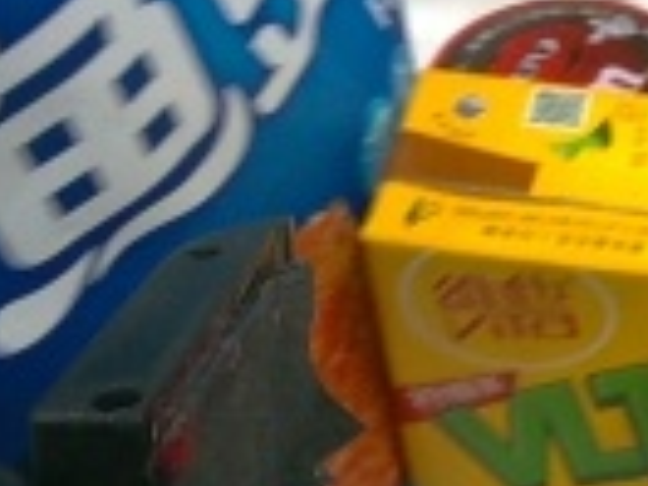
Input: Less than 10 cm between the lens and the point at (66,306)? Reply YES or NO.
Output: NO
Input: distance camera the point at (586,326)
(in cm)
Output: 16.6 cm
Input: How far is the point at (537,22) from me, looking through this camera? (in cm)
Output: 24.3 cm
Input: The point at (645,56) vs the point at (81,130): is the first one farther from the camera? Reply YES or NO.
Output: YES
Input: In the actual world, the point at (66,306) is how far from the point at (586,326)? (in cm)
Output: 7.9 cm
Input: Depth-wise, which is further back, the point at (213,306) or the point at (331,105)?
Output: the point at (331,105)
